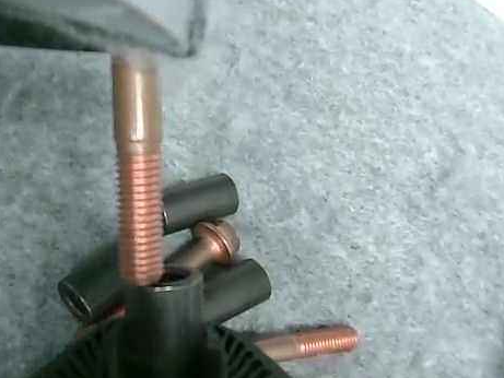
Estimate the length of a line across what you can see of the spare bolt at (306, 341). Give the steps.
Physical size ≈ 1.0 cm
Opposite edges: (304, 328), (309, 356)
Size in pixels = √((309 − 304)² + (356 − 328)²) = 28 px
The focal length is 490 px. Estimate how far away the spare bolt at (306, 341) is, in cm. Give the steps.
Distance = focal length × physical size / size in pixels = 490 × 1.0 / 28 = 17.5 cm
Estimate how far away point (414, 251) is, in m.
0.220
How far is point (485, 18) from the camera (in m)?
0.357
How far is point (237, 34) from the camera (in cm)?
26.8
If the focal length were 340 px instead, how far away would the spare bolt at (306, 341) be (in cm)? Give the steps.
Distance = focal length × physical size / size in pixels = 340 × 1.0 / 28 = 12.1 cm
